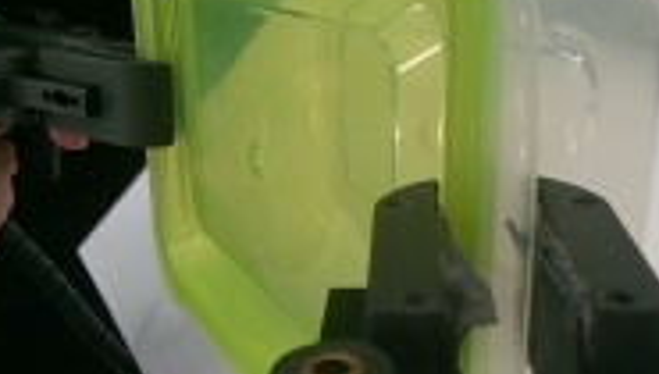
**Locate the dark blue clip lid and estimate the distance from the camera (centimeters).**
There isn't a dark blue clip lid in this view.

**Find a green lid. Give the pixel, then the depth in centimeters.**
<290, 112>, 18.2 centimeters

